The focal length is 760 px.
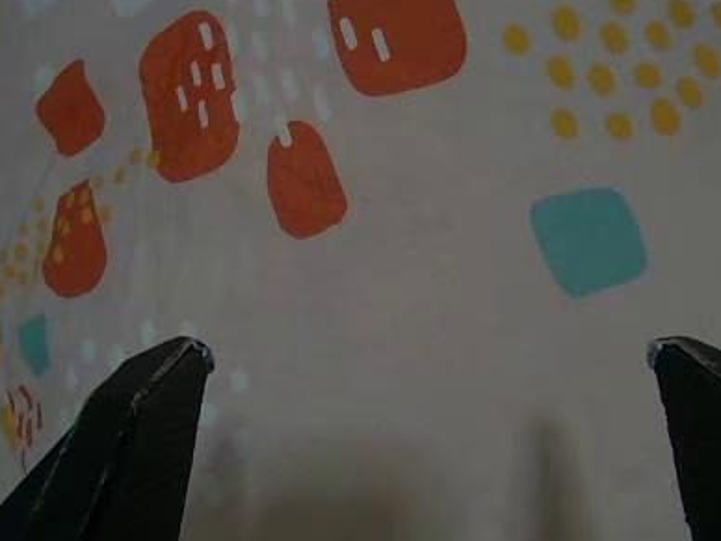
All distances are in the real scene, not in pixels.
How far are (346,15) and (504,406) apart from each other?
10.9 cm

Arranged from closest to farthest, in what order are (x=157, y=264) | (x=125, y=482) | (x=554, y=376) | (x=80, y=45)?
(x=125, y=482), (x=554, y=376), (x=157, y=264), (x=80, y=45)

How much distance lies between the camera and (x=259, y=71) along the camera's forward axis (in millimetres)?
203

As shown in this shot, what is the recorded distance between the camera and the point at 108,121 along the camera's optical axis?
0.735 feet

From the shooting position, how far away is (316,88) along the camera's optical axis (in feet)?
0.650

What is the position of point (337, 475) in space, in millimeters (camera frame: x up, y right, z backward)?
(-51, -6, -188)

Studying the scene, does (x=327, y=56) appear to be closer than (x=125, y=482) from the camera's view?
No

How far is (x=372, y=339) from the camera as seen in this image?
0.620ft

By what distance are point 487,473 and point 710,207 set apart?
0.288 ft

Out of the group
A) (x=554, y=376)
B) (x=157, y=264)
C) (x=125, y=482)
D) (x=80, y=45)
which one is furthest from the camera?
(x=80, y=45)

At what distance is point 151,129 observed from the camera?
0.216 m

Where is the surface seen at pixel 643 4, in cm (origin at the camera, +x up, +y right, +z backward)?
(7.0, 7.4, -19.6)

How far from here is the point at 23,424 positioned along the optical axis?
237 mm

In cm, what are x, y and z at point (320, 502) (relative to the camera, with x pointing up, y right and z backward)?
(-5.8, -1.0, -18.8)

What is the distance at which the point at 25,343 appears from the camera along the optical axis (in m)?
0.236

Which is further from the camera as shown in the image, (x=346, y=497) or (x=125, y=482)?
(x=346, y=497)

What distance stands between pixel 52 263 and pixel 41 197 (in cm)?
2.4

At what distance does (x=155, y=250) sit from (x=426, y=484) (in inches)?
3.80

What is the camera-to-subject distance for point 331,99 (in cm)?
19.7

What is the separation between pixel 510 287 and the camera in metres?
0.186

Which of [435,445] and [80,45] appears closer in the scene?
[435,445]

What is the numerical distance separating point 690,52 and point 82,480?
183 mm

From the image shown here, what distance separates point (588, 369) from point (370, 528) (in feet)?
0.218
